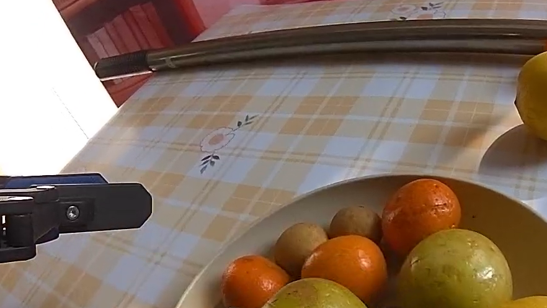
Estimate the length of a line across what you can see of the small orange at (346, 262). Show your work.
Actual size ~ 3.5 cm
Edge pixels: (314, 249), (386, 279)
Size in the image = sqrt((386 - 314)**2 + (279 - 249)**2) = 78 px
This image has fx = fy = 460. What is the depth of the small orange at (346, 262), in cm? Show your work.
Depth = focal length * actual size / size in the image = 460 * 3.5 / 78 = 20.6 cm
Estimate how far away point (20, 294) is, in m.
0.323
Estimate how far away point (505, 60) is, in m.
0.330
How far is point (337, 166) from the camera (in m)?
0.305
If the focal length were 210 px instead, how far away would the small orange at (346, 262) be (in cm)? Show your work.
Depth = focal length * actual size / size in the image = 210 * 3.5 / 78 = 9.4 cm
